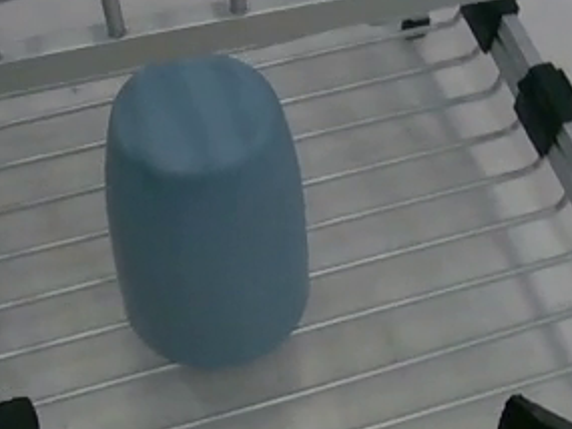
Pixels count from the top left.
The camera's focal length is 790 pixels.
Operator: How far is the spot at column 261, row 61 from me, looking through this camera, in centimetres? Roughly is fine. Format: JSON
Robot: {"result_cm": 46}
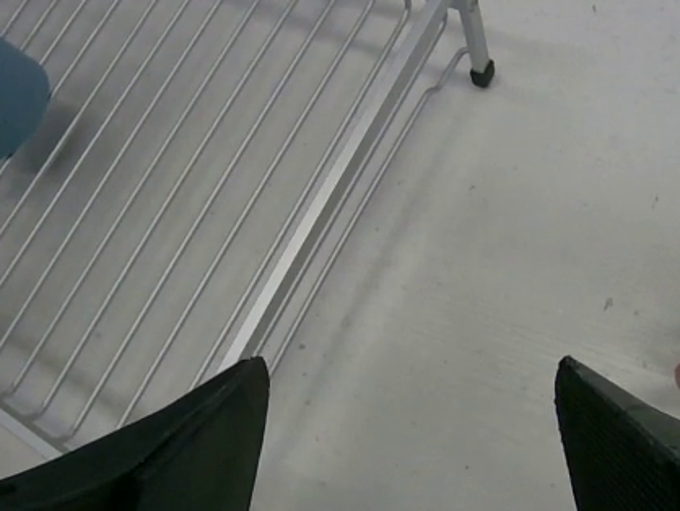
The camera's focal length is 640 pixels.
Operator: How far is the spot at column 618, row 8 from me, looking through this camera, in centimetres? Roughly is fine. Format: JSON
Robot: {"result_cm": 38}
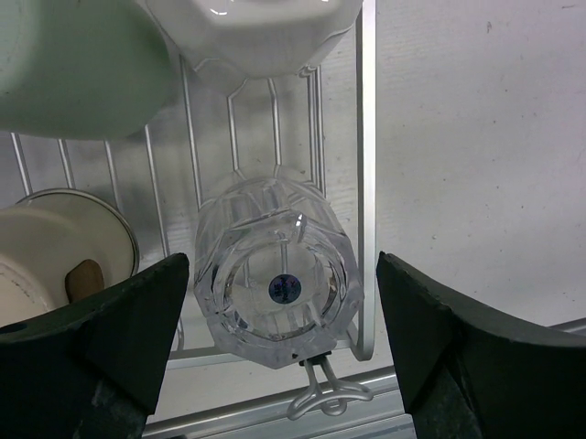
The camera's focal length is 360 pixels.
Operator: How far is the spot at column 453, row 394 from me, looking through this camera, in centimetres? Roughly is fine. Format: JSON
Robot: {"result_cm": 8}
